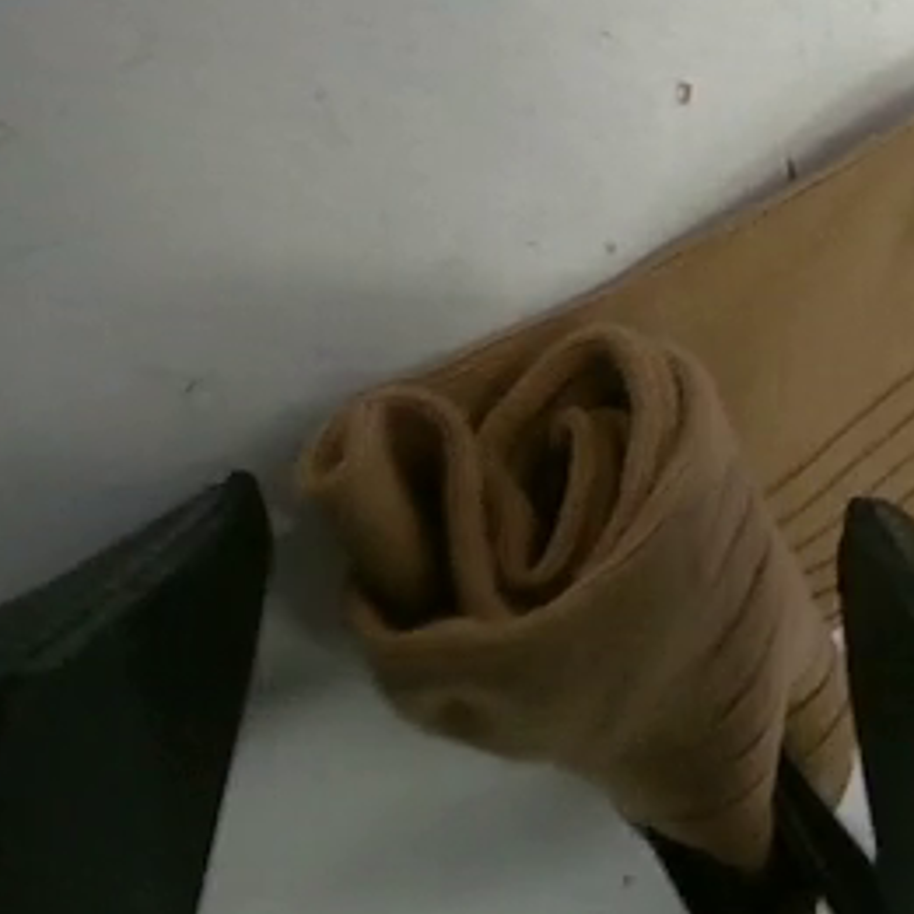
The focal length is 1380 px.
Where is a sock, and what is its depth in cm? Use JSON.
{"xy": [583, 597], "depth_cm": 14.6}
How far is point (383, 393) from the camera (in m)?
0.154
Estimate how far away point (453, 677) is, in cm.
14.6
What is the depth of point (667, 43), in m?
0.177
